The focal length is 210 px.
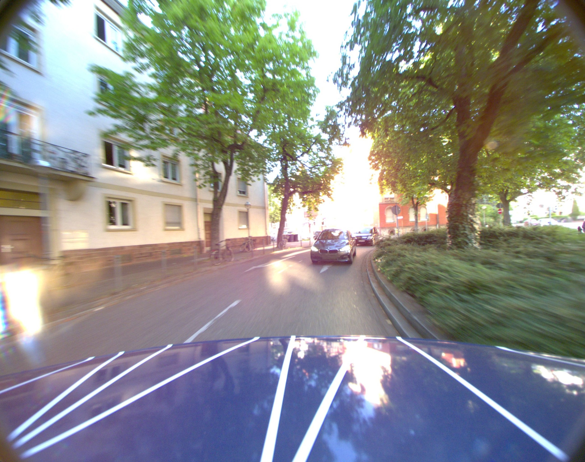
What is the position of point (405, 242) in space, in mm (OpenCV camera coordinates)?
(5516, 467, 10134)

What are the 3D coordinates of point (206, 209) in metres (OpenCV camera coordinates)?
(-6.60, -1.81, 15.51)

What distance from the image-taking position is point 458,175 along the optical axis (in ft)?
20.5

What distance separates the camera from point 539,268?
3826mm

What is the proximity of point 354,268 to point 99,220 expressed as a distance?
458 inches

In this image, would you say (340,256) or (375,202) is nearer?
(340,256)

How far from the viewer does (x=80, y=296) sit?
19.2ft

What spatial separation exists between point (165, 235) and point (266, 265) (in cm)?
710

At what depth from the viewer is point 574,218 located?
181ft

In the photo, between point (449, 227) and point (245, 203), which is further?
point (245, 203)

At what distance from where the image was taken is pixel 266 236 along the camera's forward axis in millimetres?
21371

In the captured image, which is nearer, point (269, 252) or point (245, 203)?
point (269, 252)

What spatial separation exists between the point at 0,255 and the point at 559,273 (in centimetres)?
1432

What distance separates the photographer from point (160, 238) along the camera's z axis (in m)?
12.2

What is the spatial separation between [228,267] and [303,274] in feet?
13.0

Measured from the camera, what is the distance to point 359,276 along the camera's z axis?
717cm

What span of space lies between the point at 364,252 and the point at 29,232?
15732 mm

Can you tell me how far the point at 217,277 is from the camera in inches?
311

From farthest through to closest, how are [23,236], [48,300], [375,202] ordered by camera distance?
1. [375,202]
2. [23,236]
3. [48,300]

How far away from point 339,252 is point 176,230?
10.8 metres

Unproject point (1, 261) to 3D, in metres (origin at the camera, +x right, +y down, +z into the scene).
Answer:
(-9.78, 0.94, 6.87)

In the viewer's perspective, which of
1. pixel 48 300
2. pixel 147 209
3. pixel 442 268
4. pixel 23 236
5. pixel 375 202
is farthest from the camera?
pixel 375 202

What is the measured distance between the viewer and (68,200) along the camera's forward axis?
8.28m
